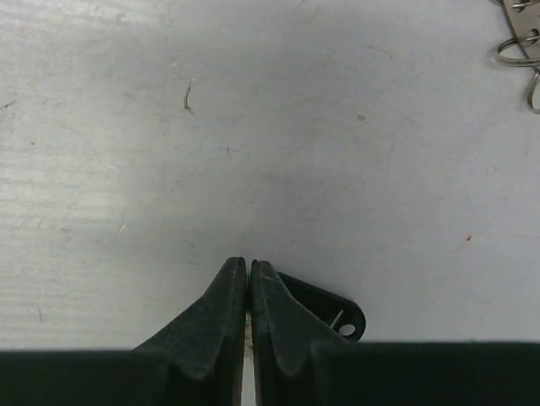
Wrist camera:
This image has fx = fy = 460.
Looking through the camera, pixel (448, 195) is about 6.4 inches away.
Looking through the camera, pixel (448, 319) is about 7.1 inches away.
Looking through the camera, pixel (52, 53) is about 4.9 inches away.
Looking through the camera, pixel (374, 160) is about 6.0 inches away.
